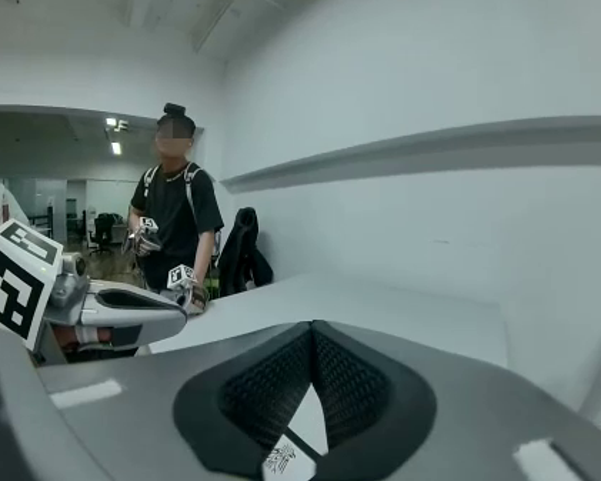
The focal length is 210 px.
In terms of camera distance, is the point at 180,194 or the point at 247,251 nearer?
the point at 180,194

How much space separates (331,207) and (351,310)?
0.77 m

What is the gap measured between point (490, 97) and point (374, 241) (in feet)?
2.96

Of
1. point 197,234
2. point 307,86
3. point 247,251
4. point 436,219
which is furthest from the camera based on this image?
point 247,251

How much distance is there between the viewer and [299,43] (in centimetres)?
129.1

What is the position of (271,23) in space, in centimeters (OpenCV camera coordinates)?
(-33.0, -213.1, 153.7)

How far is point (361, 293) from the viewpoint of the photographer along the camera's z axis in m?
0.99

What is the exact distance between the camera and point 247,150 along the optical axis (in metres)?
1.92

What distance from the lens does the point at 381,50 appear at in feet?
2.77

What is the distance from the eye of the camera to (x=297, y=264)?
172.5 centimetres

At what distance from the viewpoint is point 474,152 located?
29.05 inches

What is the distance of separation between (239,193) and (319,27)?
1802 millimetres

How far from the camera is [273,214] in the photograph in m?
1.92

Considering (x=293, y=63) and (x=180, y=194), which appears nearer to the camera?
(x=180, y=194)

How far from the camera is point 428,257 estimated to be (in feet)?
3.17

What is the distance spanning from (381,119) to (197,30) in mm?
2662

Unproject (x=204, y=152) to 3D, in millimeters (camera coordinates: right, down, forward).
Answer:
(-1171, -1045, 2381)

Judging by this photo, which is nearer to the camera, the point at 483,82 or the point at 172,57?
the point at 483,82

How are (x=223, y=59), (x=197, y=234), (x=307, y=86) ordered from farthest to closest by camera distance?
1. (x=223, y=59)
2. (x=307, y=86)
3. (x=197, y=234)

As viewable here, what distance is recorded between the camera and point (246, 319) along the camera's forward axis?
0.77m

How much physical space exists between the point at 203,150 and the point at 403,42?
2.40 m

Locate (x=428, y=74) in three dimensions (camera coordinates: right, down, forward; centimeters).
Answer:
(57.2, -73.8, 70.7)

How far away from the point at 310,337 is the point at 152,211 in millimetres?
1202
